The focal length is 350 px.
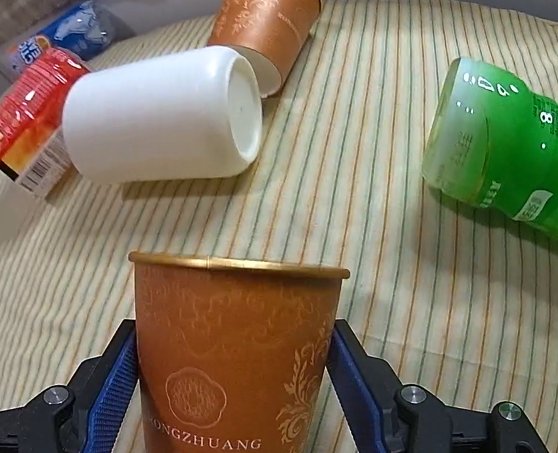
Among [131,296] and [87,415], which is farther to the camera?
[131,296]

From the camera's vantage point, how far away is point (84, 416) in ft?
0.204

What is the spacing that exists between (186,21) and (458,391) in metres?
0.377

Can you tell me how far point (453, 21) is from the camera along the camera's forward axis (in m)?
0.223

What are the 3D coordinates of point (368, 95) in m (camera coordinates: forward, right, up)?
(0.203, 0.057, 0.081)

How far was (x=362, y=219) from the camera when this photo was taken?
0.553ft

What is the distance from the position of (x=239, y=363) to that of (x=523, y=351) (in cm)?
13.0

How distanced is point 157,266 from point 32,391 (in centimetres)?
16.6

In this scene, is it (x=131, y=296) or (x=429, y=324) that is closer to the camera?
(x=429, y=324)

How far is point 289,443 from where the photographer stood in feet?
0.289

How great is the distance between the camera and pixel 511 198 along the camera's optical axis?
0.392 feet

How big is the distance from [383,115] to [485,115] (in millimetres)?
88

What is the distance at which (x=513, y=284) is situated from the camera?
0.136 meters

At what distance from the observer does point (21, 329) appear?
18.1cm

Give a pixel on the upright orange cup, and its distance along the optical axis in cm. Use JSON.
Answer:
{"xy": [235, 391], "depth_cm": 8.0}

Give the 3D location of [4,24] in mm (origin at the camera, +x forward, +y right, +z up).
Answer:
(313, -367, 289)

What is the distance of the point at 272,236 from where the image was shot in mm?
175

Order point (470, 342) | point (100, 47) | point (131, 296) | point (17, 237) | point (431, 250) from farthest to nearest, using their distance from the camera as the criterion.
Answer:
point (100, 47), point (17, 237), point (131, 296), point (431, 250), point (470, 342)
